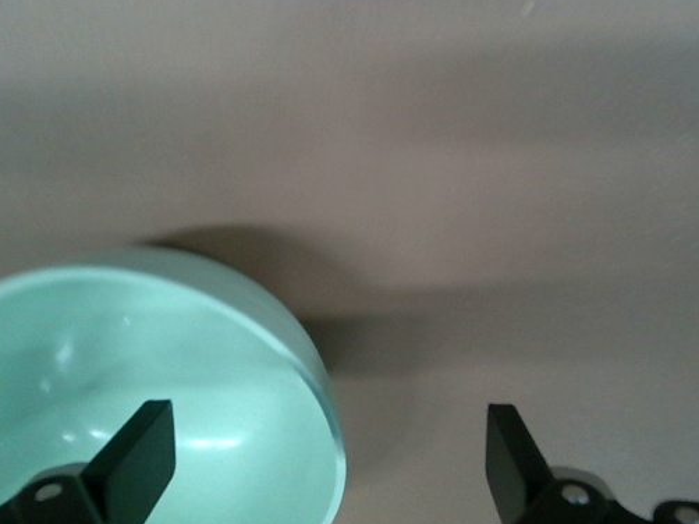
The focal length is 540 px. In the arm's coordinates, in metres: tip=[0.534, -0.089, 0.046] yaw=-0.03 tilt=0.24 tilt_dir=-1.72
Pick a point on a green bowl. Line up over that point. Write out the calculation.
Green bowl: pixel (41, 363)
Going straight down, the gripper lands at: (335, 415)
Gap right in the picture ≈ -0.116 m
Gap up in the picture ≈ -0.007 m (as if seen from straight overhead; perspective puts the point's pixel above the landing spot)
Picture right, in the arm's axes = (cos(yaw), sin(yaw)) = (cos(-0.03), sin(-0.03)) = (1.000, -0.030)
Picture up, in the arm's axes = (-sin(yaw), cos(yaw)) = (0.030, 1.000)
Move = gap right × picture right + gap up × picture up = -0.116 × (1.000, -0.030) + (-0.007) × (0.030, 1.000) = (-0.116, -0.004) m
Goal = tip + move = (0.534, -0.089) + (-0.116, -0.004) = (0.418, -0.093) m
Distance to move = √((-0.116)² + (-0.004)²) = 0.116 m
Already lined up (within 0.02 m)? 0.116 ≥ 0.02, so no
